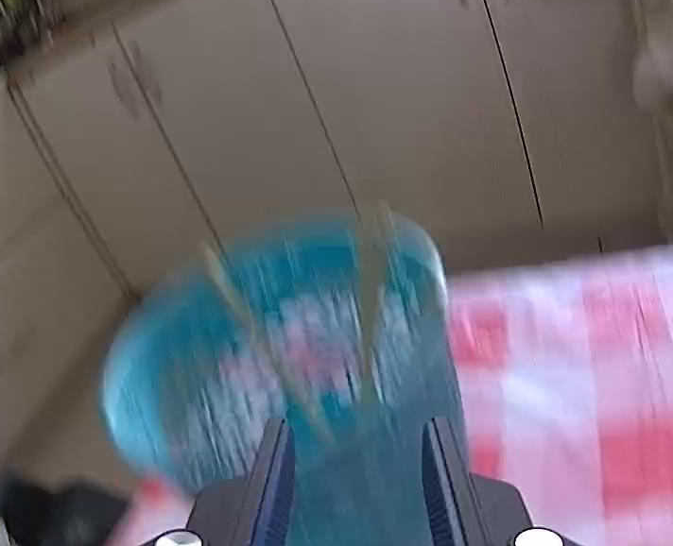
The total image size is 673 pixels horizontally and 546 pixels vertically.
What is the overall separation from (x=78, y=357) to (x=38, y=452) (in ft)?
0.910

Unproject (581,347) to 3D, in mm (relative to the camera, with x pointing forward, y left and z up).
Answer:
(348, -157, -47)

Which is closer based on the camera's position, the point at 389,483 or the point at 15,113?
the point at 389,483

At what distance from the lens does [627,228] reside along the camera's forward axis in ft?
3.465

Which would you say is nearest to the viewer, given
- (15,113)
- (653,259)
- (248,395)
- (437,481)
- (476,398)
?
(437,481)

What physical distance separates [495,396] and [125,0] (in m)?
1.109

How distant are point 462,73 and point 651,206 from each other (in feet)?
1.473

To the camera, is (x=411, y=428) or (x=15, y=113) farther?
(x=15, y=113)

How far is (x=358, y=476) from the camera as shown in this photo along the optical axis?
0.167 m

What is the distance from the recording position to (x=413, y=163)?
1.126m

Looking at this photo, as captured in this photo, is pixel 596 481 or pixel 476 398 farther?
pixel 476 398

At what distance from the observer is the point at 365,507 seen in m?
0.176

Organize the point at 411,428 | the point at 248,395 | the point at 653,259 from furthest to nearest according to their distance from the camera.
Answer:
1. the point at 653,259
2. the point at 248,395
3. the point at 411,428

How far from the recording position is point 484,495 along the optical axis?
0.093m

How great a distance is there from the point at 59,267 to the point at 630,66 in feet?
4.463

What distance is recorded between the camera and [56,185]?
1.386 m

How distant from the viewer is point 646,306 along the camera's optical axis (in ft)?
1.148

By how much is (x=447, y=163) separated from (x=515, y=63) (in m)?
0.246

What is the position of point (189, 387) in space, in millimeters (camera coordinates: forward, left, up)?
(242, 64, -49)

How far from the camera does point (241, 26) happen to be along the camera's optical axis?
1.044 meters

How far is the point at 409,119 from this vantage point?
1071 millimetres

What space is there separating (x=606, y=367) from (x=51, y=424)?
4.348 ft

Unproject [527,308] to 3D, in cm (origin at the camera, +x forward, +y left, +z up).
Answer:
(39.9, -13.7, -2.5)
